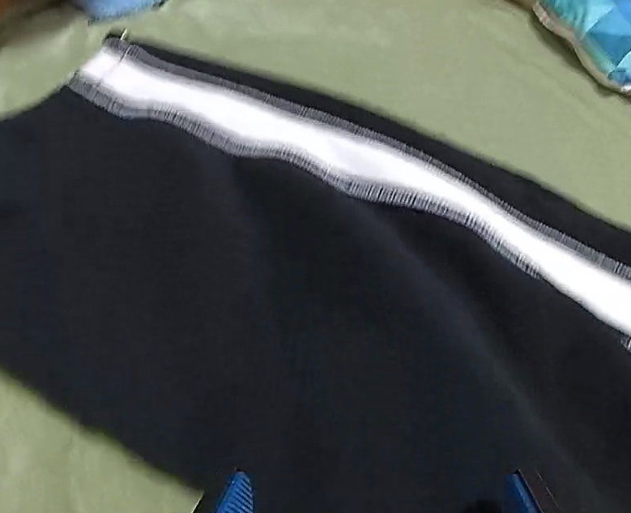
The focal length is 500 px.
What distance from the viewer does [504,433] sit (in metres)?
0.15

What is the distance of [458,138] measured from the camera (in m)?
0.34

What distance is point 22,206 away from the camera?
0.22m

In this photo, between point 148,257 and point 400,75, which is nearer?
point 148,257

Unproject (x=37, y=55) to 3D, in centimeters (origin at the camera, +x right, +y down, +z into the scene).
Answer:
(-24.8, -18.9, 37.1)

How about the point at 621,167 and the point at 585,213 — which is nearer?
the point at 585,213

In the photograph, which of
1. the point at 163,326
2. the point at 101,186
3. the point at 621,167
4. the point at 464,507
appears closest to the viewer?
the point at 464,507

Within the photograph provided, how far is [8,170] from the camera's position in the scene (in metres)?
0.23

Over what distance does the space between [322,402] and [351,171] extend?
0.13 metres

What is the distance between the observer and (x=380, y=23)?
0.49 m

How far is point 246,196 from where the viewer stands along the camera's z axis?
225mm

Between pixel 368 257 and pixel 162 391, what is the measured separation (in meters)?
0.09

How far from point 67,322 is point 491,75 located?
1.358 feet

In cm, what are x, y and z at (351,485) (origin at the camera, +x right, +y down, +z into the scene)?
(1.1, 7.2, 14.6)

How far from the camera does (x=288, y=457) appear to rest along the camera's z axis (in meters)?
0.15

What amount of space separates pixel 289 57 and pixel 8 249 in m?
0.28

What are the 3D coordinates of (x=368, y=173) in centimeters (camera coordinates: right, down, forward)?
(2.6, -4.2, 25.2)

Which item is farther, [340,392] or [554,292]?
[554,292]

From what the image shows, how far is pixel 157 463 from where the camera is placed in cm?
15.4

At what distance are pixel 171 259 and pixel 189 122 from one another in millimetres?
104

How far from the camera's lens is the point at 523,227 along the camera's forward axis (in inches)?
9.56

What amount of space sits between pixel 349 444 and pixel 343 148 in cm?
16.4

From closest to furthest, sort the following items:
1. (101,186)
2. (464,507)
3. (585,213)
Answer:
(464,507) → (101,186) → (585,213)
